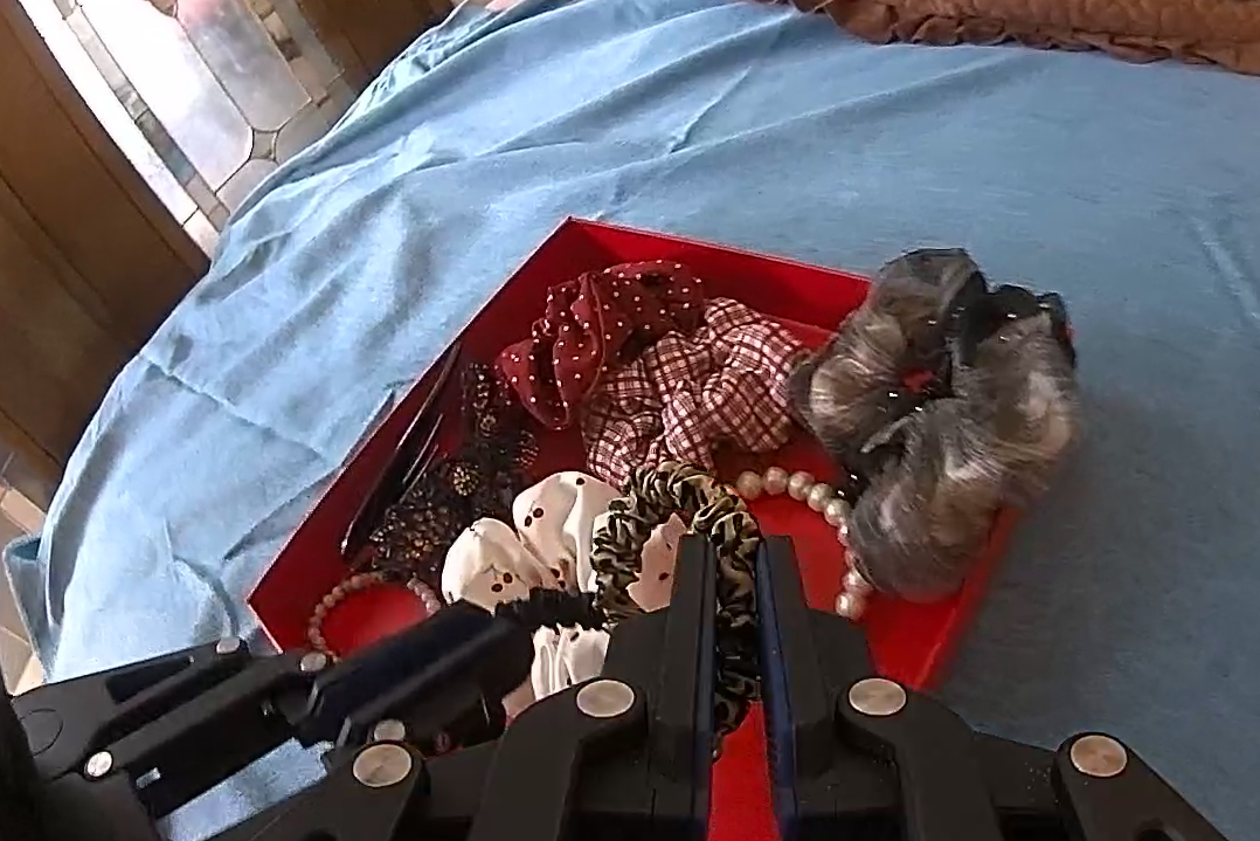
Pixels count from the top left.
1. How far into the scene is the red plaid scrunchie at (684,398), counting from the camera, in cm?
24.0
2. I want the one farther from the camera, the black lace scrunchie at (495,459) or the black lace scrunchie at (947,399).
black lace scrunchie at (495,459)
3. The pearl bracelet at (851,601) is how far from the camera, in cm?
20.5
